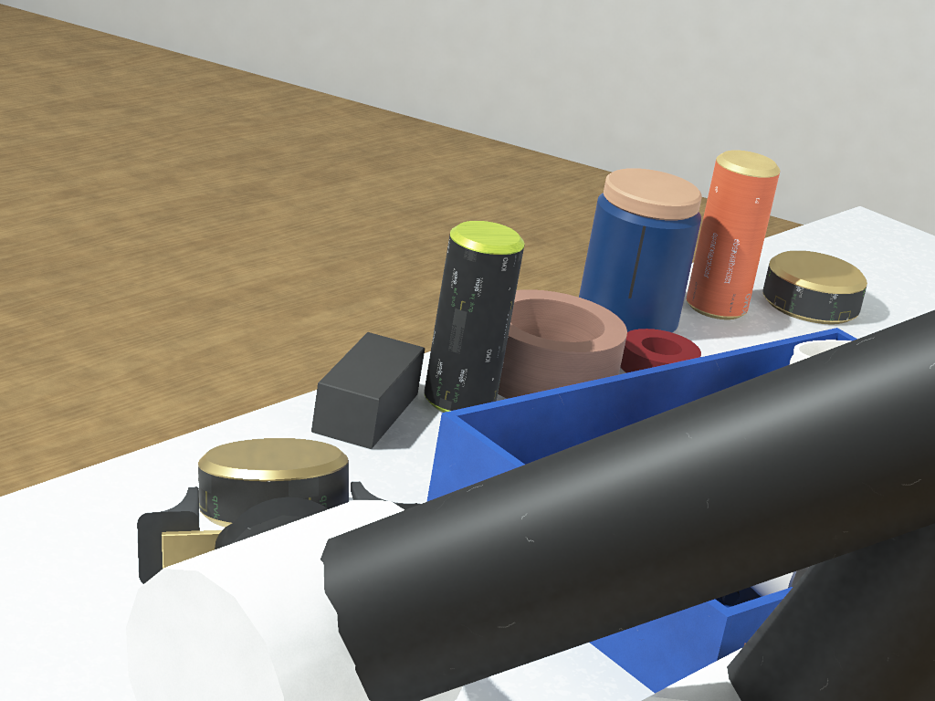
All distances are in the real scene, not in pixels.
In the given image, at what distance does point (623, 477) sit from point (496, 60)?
4060mm

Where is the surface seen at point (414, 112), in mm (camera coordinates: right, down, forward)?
(-125, -567, 4939)

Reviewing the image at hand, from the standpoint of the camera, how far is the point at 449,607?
843 millimetres

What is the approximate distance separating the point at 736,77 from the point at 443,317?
10.729ft

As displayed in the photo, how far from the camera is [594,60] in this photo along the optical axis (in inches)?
186.26

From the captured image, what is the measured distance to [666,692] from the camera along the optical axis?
92.8 centimetres

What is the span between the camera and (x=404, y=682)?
0.863 metres

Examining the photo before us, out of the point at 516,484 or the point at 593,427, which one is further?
the point at 593,427

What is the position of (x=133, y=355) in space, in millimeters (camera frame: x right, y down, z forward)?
(-571, 9, 3547)

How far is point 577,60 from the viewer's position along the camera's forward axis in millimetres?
4746

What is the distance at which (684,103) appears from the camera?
15.382 ft

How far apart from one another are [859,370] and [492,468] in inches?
20.17

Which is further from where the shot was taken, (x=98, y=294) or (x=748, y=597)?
(x=98, y=294)

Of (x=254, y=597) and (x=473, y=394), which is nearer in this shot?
(x=254, y=597)

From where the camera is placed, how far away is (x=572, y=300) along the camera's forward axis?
159.2cm

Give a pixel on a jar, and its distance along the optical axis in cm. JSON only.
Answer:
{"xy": [643, 247], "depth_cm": 162.4}

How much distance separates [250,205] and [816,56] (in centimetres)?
129.0

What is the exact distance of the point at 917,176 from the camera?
14.935ft
